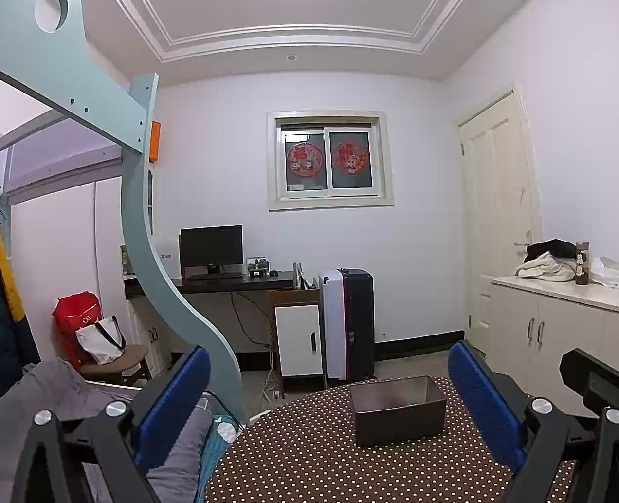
1. How far does the camera sit from the spot at pixel column 478, row 147, in m? Answer in a sentence.
The estimated depth of the spot at pixel column 478, row 147 from the camera is 2.03 metres.
2. Is the spot at pixel column 315, row 302 less than 4 metres from the camera? (Y/N)
Y.
3. What is the depth value of the spot at pixel column 407, row 368, in m? Answer in a sentence.
The camera is separated from the spot at pixel column 407, row 368 by 2.07 metres.
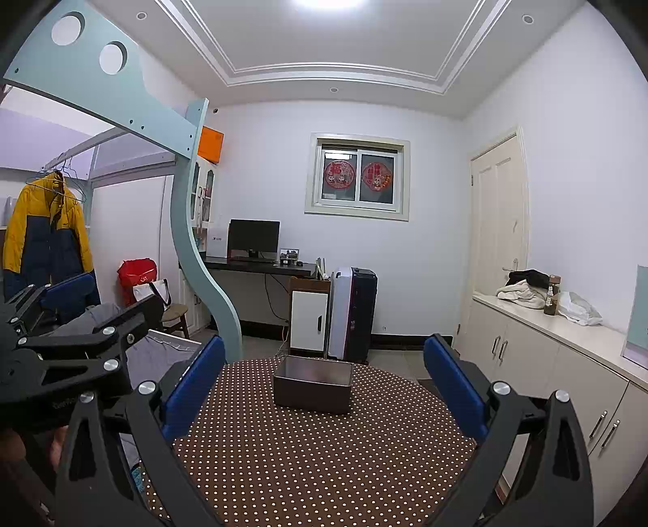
4. How far does the camera sit from the spot at pixel column 299, row 342, in m? Answer in a sentence.
The estimated depth of the spot at pixel column 299, row 342 from the camera is 1.84 metres.
5. Is the spot at pixel column 274, row 312 less than 5 metres from the camera? (Y/N)
Y.
6. What is the depth value of the spot at pixel column 164, row 407, in m? Answer in a sentence.
The camera is separated from the spot at pixel column 164, row 407 by 0.06 metres.
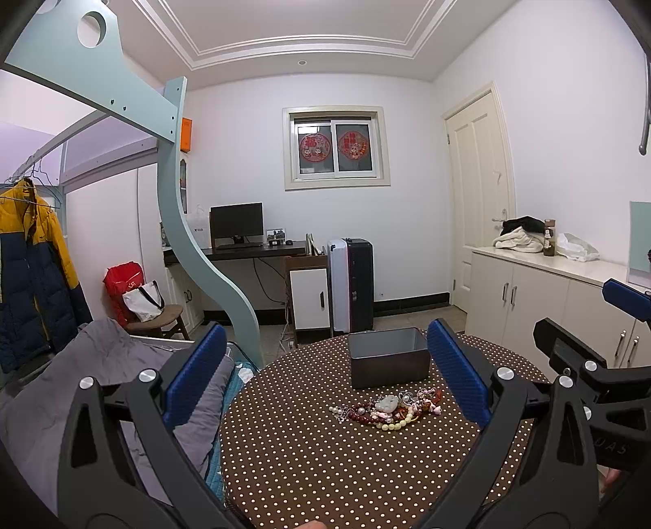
7. How far does the camera sit from the spot at pixel column 323, row 197, in m? Answer in a sentence.
The estimated depth of the spot at pixel column 323, row 197 from the camera is 2.31 metres.
8. Is the spot at pixel column 472, row 286 less than 3 metres from the camera? (Y/N)
Y.
9. What is the depth value of the spot at pixel column 149, row 90, in m? Answer in a sentence.
The camera is separated from the spot at pixel column 149, row 90 by 0.54 metres.
